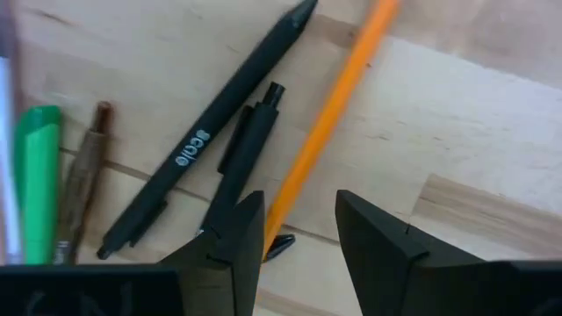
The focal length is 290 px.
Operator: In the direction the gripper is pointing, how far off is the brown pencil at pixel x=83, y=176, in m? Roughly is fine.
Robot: 0.02 m ahead.
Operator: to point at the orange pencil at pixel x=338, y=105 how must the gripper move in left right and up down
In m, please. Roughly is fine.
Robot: 0.01 m to the right and 0.04 m up in the tool frame.
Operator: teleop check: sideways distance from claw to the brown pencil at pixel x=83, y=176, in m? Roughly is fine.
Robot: Estimate: 0.10 m to the left.
